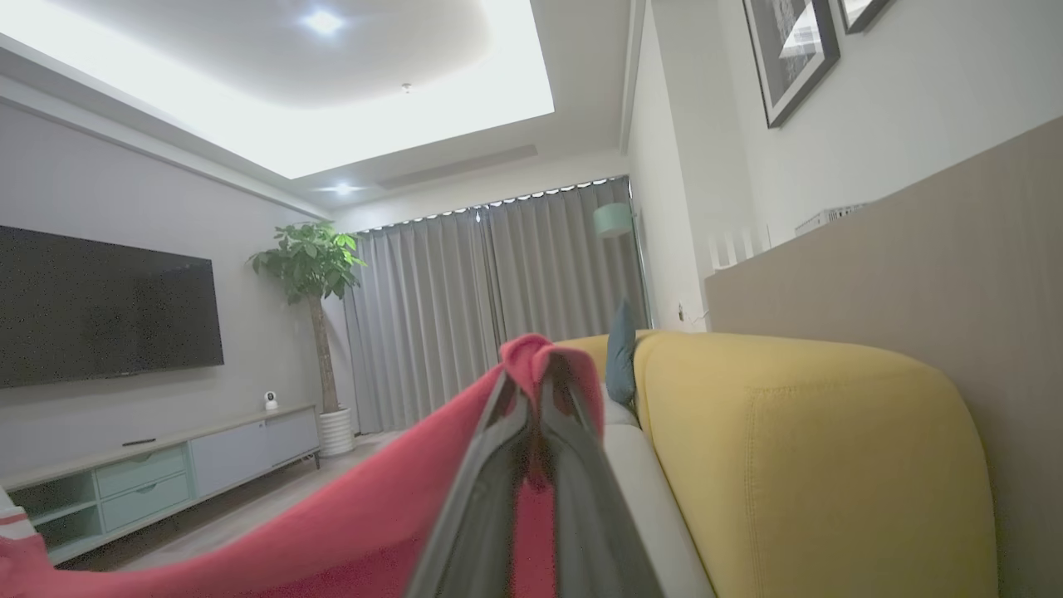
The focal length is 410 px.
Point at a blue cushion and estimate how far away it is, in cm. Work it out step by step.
Pixel: (621, 333)
Endpoints: (620, 306), (620, 403)
Span in pixels = 403 - 306 = 97 px
True span ≈ 45.9 cm
Distance = focal length · true span / span in pixels = 410 · 45.9 / 97 = 194.0 cm
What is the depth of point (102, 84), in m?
2.035
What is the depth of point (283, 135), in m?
2.913
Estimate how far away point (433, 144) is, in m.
3.293
